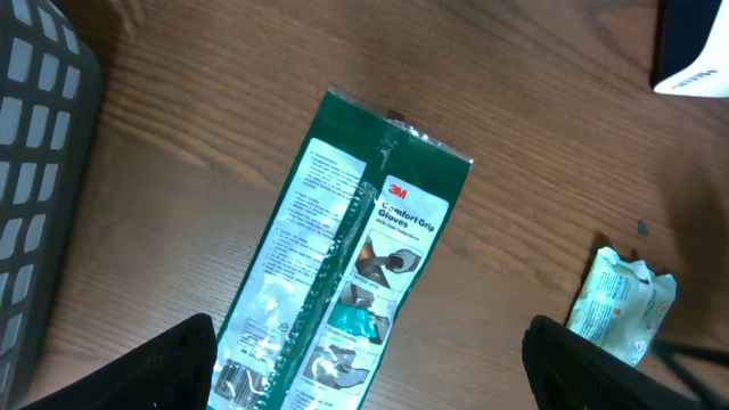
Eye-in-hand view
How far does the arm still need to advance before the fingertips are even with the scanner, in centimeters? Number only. 24.0
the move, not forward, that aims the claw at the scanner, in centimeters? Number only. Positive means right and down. 25.8, -5.0
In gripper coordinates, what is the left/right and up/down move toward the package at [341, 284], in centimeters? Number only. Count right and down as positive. -2.1, 12.0
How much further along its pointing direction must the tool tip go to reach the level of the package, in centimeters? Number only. 17.5
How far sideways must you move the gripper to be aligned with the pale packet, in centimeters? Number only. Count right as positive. 23.4
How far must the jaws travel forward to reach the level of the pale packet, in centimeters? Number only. 19.3
